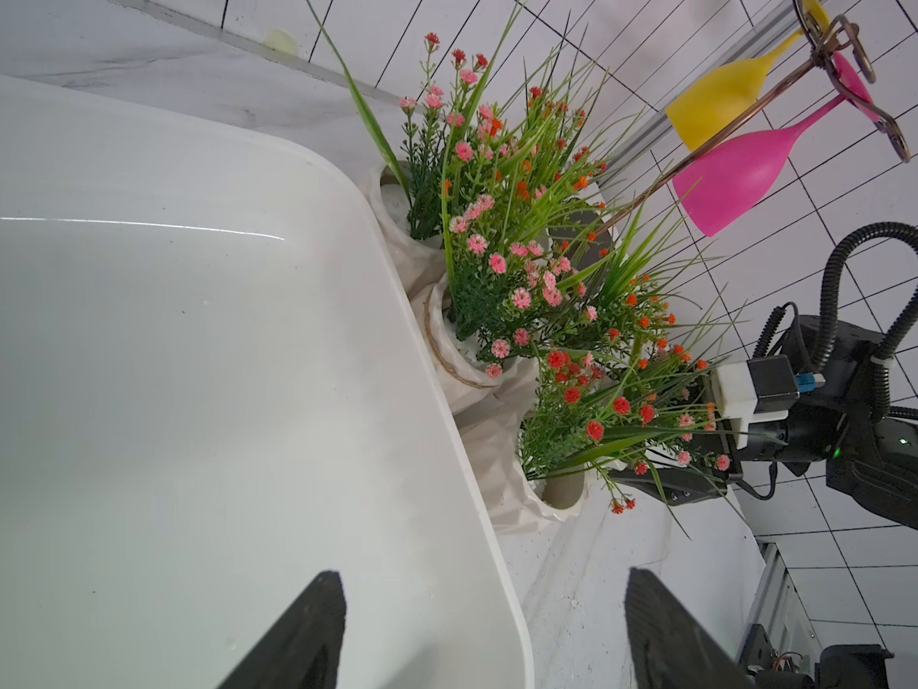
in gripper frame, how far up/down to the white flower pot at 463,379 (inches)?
Down 1.7 inches.
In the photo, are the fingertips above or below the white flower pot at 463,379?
Below.
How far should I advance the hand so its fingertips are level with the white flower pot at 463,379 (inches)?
6.7 inches.
